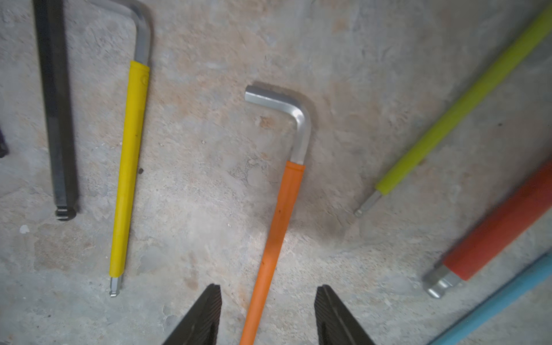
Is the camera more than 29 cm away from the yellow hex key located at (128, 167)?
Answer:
Nope
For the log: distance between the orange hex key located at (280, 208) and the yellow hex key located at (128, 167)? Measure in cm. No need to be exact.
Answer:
10 cm
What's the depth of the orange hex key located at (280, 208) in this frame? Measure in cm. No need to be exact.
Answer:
12 cm
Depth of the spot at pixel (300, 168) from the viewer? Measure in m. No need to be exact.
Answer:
0.11 m
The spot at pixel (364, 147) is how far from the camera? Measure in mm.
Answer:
112 mm
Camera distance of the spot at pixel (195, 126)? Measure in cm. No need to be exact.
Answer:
12 cm
